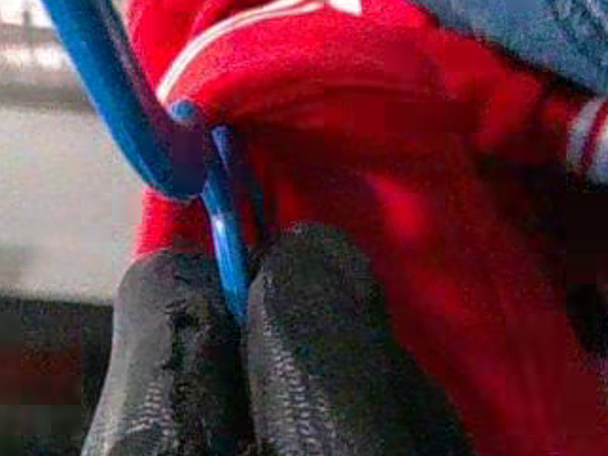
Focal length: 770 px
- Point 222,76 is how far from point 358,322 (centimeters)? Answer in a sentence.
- Between point 358,322 and point 222,76, the distance is 5.0 centimetres.
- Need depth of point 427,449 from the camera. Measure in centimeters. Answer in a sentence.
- Measured from the camera, point 427,449 is 6.4 centimetres away.
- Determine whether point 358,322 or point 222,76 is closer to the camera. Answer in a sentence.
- For point 358,322 versus point 222,76, closer to the camera is point 358,322.
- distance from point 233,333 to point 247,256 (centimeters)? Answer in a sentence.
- The segment joining point 233,333 and point 247,256 has a length of 1.2 centimetres.
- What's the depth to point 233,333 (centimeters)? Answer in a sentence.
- Looking through the camera, point 233,333 is about 7.9 centimetres away.
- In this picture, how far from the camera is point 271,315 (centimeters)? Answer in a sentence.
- Point 271,315 has a depth from the camera of 7.1 centimetres.
